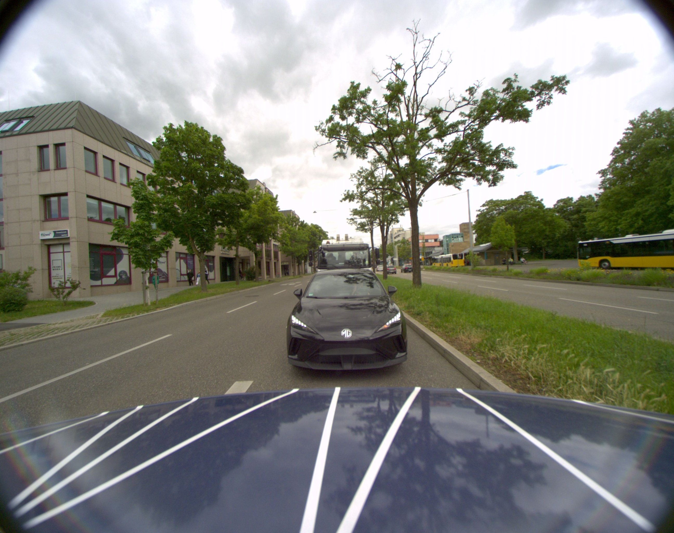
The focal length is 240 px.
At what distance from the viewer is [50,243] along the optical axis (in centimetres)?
1573

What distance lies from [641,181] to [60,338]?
137 ft

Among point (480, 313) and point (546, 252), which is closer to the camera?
point (480, 313)

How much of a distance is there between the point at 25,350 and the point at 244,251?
1156 inches

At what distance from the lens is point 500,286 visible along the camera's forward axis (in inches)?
610

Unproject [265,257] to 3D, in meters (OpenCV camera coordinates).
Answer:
(-11.61, -1.89, 37.48)

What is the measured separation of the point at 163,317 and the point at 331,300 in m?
7.70

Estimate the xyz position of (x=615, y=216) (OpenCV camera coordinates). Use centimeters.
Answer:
(2965, -565, 2530)

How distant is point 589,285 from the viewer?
14.2m

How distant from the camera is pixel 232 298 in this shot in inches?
568

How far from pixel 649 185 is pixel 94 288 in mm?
48390

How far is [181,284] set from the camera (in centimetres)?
2448

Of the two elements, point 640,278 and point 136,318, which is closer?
point 136,318

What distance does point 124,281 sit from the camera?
18588mm

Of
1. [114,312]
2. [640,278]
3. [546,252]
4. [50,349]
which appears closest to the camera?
[50,349]

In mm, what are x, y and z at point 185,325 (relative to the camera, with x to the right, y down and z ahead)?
(-5006, 1832, 7735)

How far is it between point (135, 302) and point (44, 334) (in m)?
7.17

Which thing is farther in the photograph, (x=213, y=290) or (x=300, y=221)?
(x=300, y=221)

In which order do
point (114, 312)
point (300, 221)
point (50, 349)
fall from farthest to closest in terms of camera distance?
point (300, 221) > point (114, 312) > point (50, 349)

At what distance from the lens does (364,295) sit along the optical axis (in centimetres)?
520

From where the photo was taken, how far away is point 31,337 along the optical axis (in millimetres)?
7027

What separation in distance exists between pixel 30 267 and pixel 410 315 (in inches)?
953

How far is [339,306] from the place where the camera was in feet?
13.4
